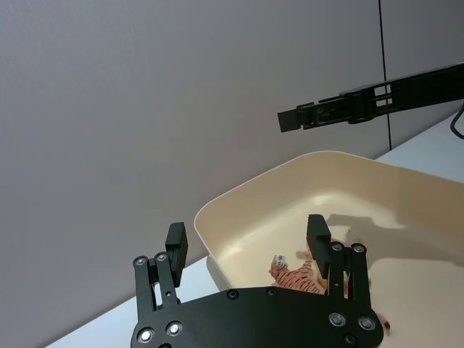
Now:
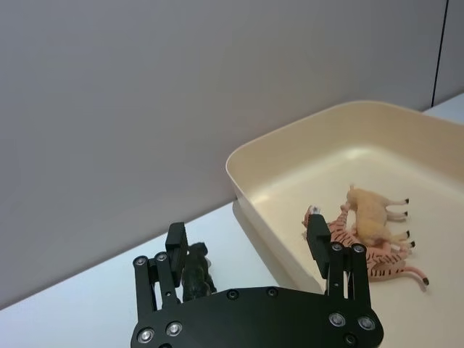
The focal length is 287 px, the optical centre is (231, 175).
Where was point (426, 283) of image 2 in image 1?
[388, 327]
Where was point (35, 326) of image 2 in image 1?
out of view
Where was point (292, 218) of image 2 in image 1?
[260, 268]
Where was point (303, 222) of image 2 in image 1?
[270, 271]
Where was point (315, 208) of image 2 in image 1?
[280, 257]
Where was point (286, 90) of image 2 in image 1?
[248, 146]
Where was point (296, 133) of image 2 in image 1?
[261, 185]
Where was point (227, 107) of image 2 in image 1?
[192, 166]
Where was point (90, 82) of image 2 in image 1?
[60, 154]
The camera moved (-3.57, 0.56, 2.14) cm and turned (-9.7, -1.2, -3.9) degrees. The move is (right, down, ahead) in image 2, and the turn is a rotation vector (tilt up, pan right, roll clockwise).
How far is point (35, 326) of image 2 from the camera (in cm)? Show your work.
Same point in image 1: out of view, so can't triangulate
Depth by eye ≈ 30.8 cm
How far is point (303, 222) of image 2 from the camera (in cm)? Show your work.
Same point in image 1: (270, 271)
Lens distortion: small
With the camera's turn undone = (270, 271) rotated by (9.7, 1.2, 3.9) degrees = (270, 222)
Parallax in x = 270 - 303 = -33 px
Pixels from centre = 270 - 231 = 39 px
Depth = (focal length × move right - pixels from centre × move ahead) / parallax = (287 × (-3.57) - 39 × 2.14) / (-33) = (-1024.59 - 83.46) / (-33) = -1108.05 / (-33) = 33.6 cm
